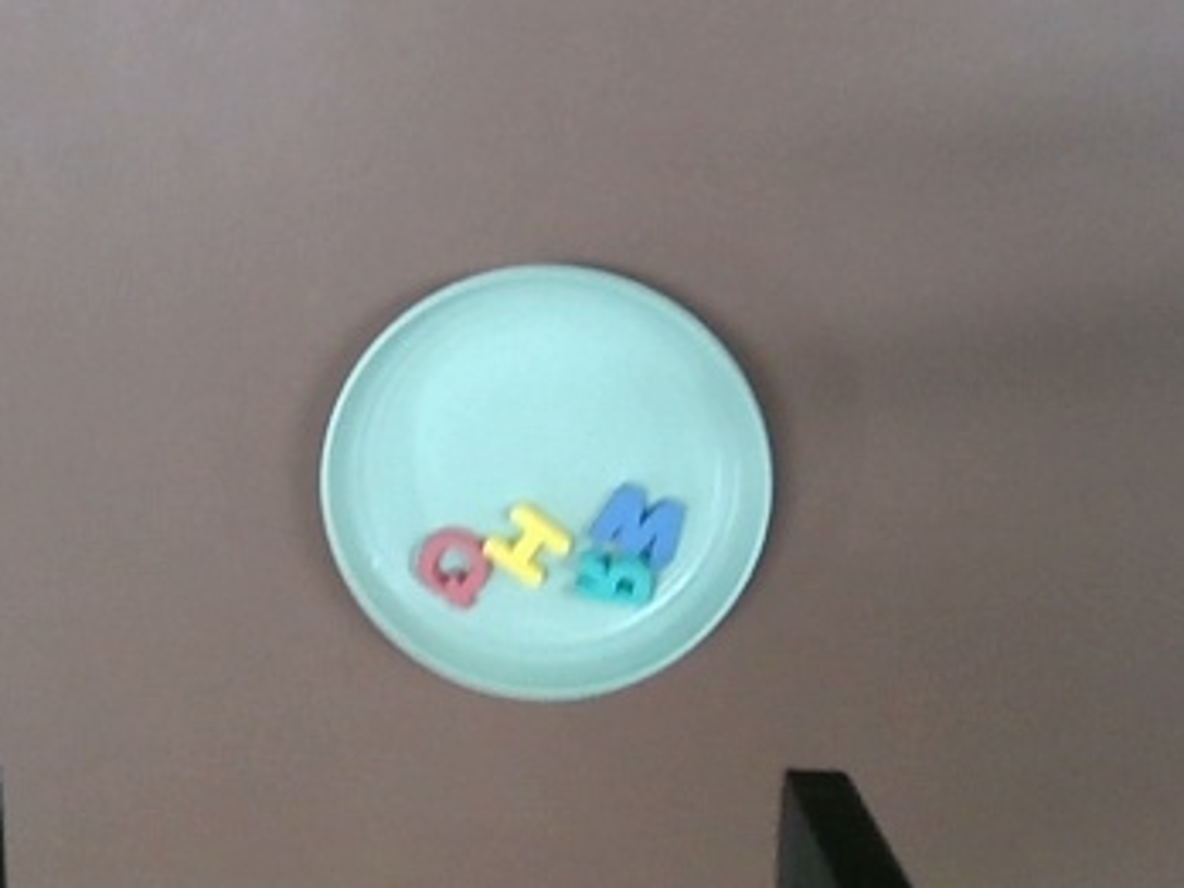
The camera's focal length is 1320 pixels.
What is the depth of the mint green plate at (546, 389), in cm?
58.8
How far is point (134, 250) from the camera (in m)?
0.600
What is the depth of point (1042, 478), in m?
0.602
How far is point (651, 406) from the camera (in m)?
0.599
